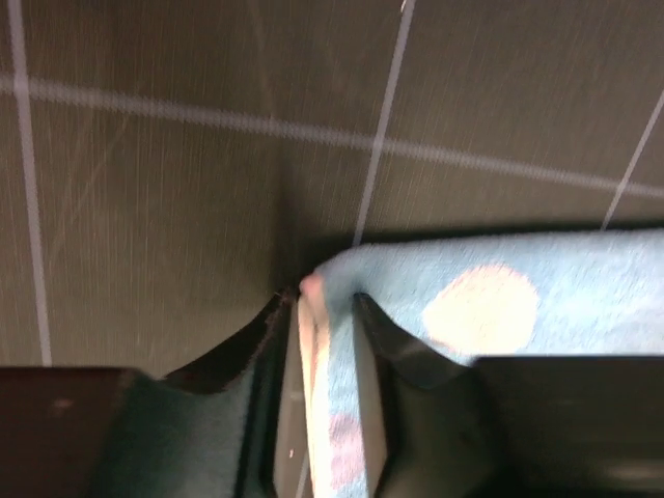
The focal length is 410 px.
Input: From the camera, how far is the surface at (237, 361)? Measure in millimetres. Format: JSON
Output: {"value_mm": 83}
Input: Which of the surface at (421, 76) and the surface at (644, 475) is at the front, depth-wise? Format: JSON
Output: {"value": "surface at (644, 475)"}
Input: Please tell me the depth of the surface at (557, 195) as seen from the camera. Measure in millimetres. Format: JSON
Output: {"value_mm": 157}
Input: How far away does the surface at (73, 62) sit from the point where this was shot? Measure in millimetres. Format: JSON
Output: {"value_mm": 111}
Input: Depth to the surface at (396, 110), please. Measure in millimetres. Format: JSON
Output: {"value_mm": 133}
